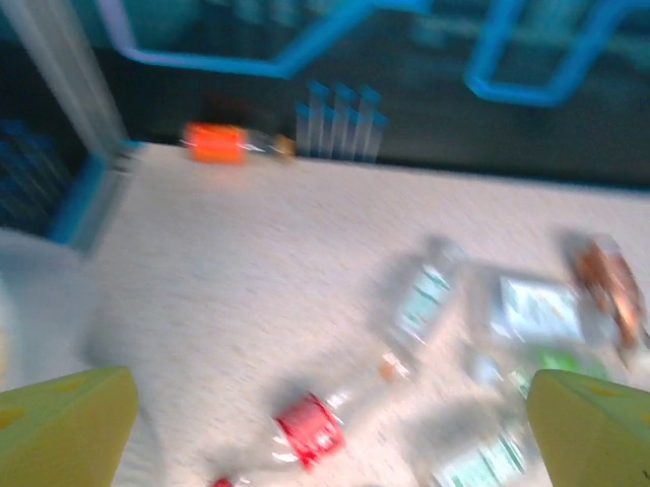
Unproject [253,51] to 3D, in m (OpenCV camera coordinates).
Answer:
(-0.094, -0.253, 0.518)

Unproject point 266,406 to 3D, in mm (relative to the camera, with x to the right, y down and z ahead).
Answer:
(-65, 182, 438)

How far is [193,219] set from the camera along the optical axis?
0.57 metres

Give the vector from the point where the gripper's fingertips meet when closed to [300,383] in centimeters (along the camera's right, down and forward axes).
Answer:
(-3.0, 12.7, 36.2)

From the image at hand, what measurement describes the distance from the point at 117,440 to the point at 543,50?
1.920 ft

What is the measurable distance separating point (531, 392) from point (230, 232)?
0.51 metres

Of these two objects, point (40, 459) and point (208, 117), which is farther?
point (208, 117)

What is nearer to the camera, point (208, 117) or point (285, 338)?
point (285, 338)

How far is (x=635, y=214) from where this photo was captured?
24.98 inches

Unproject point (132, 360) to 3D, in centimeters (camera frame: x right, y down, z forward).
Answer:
(-22.3, 13.6, 45.4)

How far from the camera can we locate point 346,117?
59.3 centimetres

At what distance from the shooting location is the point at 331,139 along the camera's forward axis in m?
0.63

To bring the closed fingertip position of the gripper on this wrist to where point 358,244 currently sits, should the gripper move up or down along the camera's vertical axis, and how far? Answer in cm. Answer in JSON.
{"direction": "up", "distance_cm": 3.3}

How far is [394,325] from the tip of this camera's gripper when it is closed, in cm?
36.0

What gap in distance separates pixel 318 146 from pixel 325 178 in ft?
0.18

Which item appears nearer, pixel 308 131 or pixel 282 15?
pixel 282 15

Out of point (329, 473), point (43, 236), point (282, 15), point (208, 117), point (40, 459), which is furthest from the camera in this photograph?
point (208, 117)

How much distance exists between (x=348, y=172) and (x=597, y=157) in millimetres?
394

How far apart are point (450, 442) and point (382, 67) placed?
0.47m

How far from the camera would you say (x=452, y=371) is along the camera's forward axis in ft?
1.55

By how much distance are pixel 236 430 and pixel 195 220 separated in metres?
0.29

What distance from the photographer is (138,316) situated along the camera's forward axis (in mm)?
484

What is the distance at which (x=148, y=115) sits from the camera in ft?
2.03

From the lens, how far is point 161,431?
1.367 ft

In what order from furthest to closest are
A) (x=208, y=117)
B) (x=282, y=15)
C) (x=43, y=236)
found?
(x=208, y=117)
(x=43, y=236)
(x=282, y=15)

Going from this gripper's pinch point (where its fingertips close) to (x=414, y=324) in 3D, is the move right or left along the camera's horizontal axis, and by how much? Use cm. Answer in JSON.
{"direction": "right", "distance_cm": 9.8}

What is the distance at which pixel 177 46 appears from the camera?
1.704 feet
